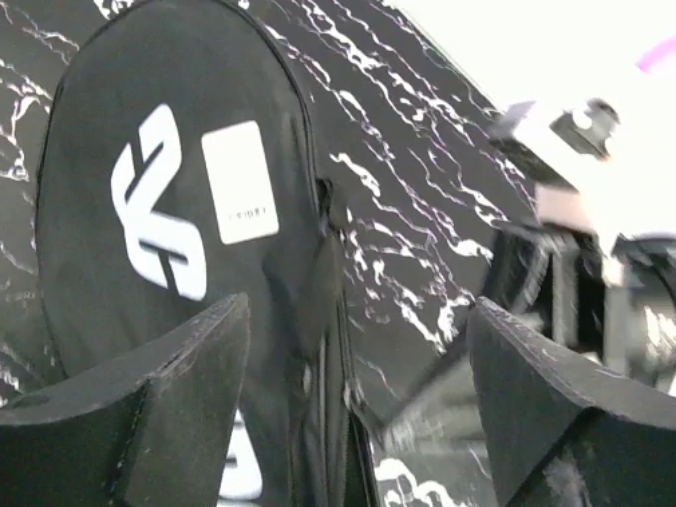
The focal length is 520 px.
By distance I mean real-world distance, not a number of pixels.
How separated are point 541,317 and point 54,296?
315mm

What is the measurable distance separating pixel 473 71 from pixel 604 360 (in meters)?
0.471

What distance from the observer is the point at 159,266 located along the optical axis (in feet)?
1.019

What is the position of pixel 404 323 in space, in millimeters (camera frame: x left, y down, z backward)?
(-60, 61, -462)

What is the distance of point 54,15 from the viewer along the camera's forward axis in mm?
439

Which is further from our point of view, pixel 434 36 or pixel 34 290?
pixel 434 36

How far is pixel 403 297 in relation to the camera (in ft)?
1.540

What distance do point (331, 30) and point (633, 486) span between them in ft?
1.820

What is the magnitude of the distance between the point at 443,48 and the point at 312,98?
0.644 feet

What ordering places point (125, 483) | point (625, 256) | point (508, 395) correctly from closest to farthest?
1. point (125, 483)
2. point (508, 395)
3. point (625, 256)

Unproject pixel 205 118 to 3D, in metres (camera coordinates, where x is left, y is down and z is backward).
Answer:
(0.074, -0.076, -0.294)

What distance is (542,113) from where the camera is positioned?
0.701 ft

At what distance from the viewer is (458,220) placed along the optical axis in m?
0.522

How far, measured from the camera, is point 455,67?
1.958ft

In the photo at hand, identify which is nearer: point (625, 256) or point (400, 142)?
point (625, 256)

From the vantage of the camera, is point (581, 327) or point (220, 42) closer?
point (581, 327)

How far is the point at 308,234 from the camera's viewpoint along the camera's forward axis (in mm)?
252

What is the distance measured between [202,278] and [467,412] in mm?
155

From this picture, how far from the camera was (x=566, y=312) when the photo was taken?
0.219m

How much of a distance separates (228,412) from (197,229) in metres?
0.176

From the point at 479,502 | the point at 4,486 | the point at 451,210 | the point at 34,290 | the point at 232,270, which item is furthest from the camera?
the point at 451,210

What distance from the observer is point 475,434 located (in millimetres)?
244

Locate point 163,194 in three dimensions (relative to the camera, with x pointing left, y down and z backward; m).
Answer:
(0.101, -0.035, -0.309)
